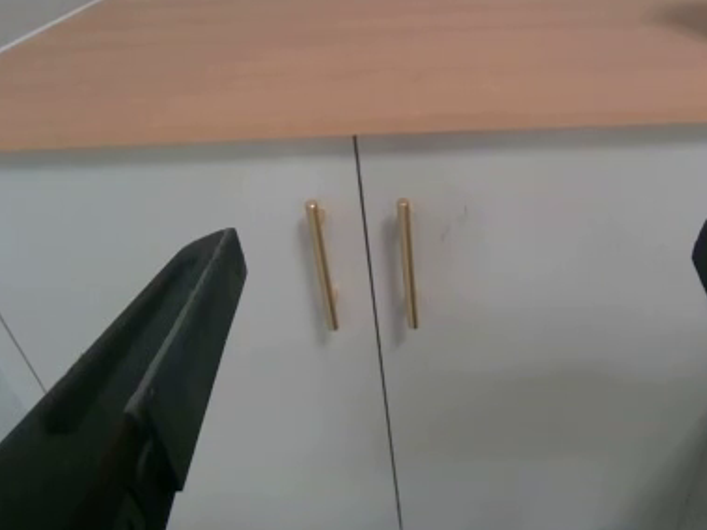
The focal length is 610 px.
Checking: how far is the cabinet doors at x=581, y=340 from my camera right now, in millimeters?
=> 633 millimeters
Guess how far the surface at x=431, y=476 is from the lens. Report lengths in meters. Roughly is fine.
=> 0.80 meters
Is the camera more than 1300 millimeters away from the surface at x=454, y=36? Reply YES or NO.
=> NO
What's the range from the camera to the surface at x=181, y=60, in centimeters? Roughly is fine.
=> 66 centimeters
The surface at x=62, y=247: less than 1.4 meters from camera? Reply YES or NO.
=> YES
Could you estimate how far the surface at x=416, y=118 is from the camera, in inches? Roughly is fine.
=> 19 inches
